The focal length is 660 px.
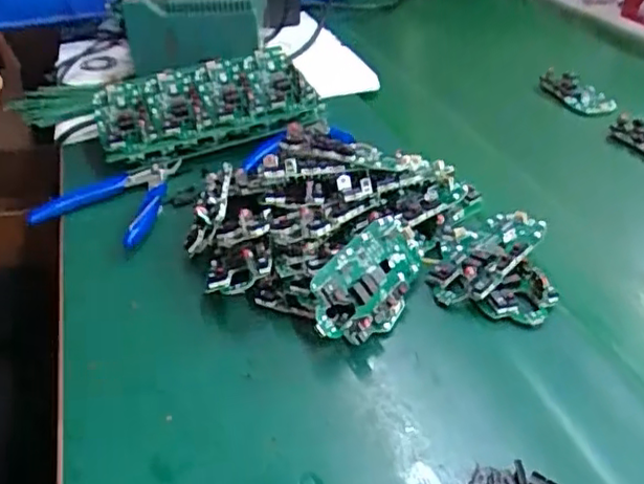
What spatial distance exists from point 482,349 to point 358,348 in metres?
0.072

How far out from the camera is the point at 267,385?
37.2 cm

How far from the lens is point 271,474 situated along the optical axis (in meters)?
0.326

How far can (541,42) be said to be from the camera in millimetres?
1099

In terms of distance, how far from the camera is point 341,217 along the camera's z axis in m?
0.434

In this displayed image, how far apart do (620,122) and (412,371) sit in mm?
380

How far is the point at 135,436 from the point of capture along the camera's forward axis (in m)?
0.351

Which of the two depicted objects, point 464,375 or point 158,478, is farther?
point 464,375

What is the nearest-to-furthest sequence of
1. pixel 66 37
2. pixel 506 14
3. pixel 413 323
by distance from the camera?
1. pixel 413 323
2. pixel 66 37
3. pixel 506 14

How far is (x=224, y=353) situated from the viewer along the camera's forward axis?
0.392m

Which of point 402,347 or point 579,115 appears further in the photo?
point 579,115

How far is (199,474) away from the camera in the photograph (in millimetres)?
327

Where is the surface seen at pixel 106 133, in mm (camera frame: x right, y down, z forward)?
(-191, -96, 584)

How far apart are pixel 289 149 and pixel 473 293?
0.530 feet

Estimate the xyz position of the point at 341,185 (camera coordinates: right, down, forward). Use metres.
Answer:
(0.014, -0.039, 0.464)

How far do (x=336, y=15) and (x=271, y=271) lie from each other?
0.601 m

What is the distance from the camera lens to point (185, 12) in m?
0.705

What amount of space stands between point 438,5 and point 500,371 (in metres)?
0.796

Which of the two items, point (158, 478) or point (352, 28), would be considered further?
point (352, 28)

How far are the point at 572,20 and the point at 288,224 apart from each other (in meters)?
0.787

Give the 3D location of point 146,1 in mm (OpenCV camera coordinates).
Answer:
(-183, -250, 690)

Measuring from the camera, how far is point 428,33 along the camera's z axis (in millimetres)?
1100

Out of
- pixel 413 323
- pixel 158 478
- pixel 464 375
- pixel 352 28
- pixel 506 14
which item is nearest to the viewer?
pixel 158 478
